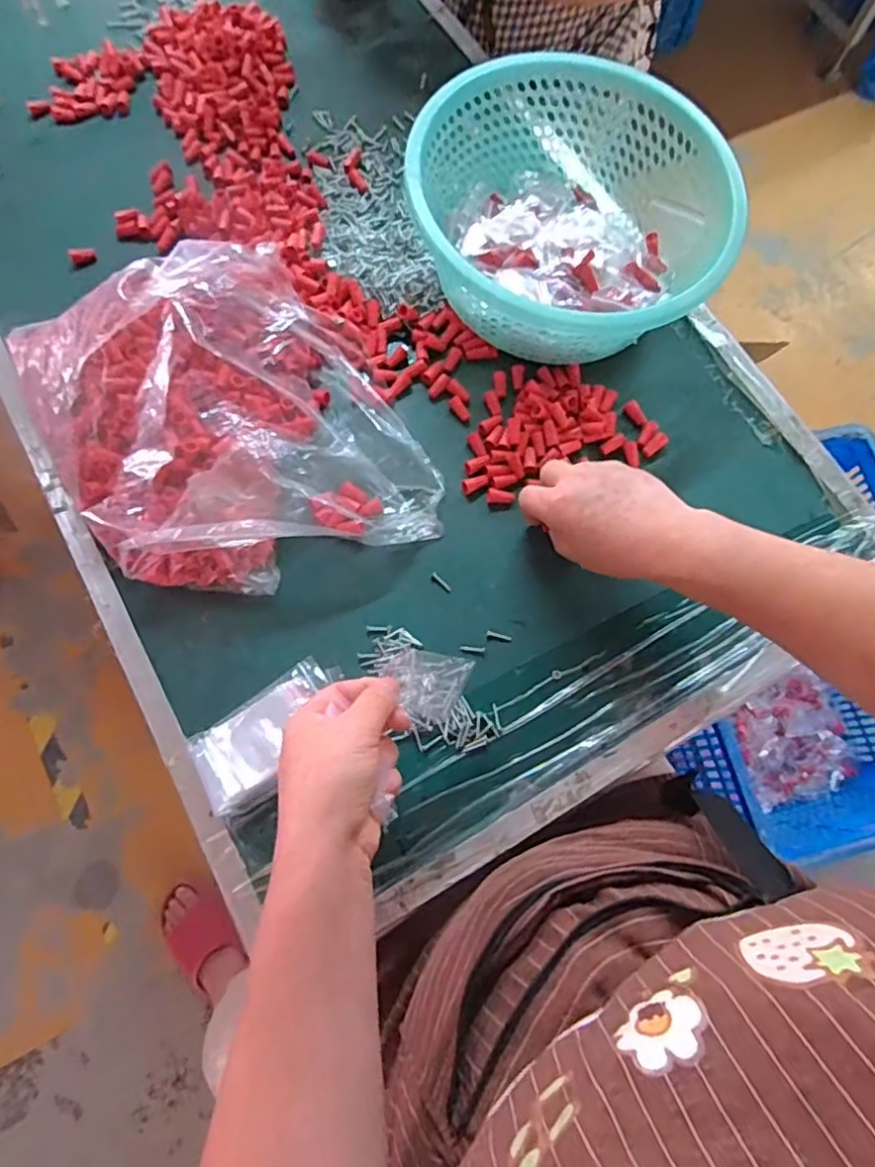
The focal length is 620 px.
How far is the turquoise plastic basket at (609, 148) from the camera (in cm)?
54.5
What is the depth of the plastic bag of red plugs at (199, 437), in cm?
50.1
